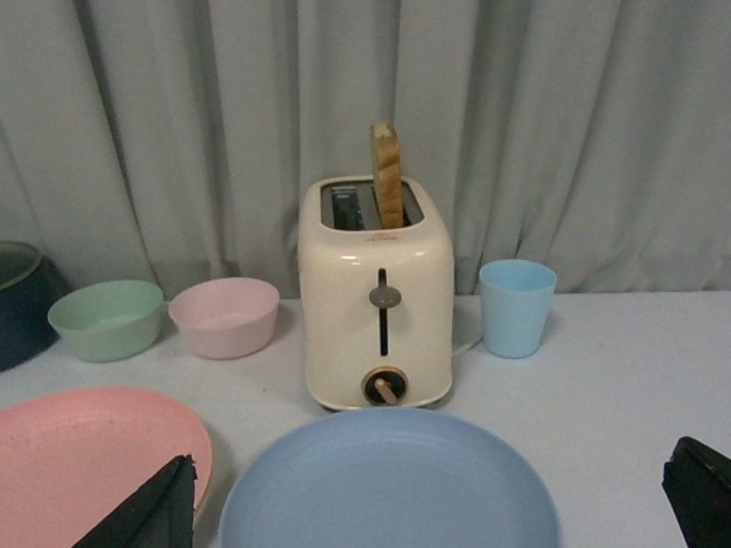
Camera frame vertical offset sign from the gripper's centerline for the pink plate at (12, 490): Down
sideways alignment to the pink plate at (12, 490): 275 millimeters to the left
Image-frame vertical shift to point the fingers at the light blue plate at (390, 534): Down
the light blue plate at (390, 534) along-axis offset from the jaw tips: 198 millimeters
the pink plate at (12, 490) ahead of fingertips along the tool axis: 243 millimeters
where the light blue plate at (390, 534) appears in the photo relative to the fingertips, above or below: Below
